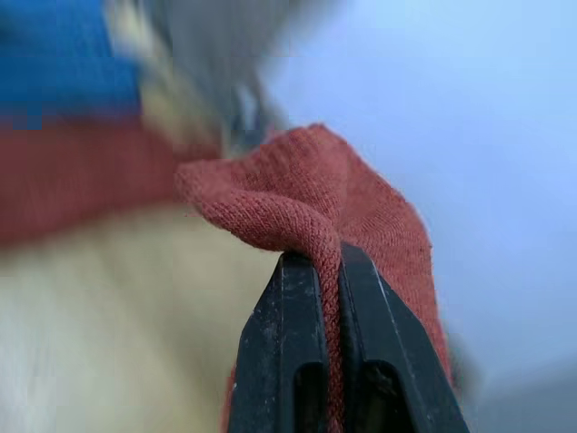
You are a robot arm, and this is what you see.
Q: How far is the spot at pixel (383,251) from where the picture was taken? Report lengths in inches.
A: Roughly 4.7 inches.
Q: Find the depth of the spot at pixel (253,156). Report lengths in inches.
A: It's 4.5 inches away.
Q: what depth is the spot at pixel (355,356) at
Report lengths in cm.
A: 6.0 centimeters, roughly.
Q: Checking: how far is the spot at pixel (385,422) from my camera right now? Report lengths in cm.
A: Close to 5.9 centimeters.
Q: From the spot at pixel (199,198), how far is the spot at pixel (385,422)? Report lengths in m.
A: Just about 0.064 meters.
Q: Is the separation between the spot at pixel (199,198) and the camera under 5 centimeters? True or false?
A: false
